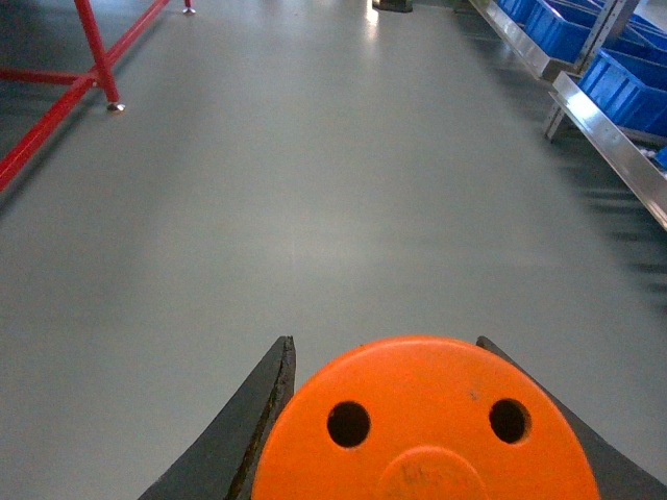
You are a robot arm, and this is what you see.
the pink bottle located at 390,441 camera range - not in frame
pixel 544,70 depth value - 201.1 centimetres
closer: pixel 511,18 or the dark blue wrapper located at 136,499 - not in frame
distance from camera to the orange cap located at 427,427 - 6.1 centimetres
